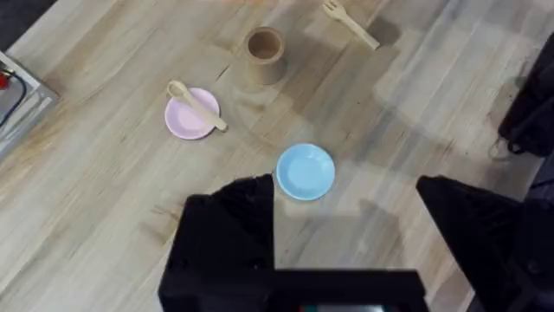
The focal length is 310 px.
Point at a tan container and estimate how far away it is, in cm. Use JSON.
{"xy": [264, 42], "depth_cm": 44.8}
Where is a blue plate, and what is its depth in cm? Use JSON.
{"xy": [305, 170], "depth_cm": 43.5}
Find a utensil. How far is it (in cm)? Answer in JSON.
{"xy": [177, 90], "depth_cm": 46.2}
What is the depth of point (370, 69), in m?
0.476
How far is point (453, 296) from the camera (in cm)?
39.2
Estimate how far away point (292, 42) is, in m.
0.492
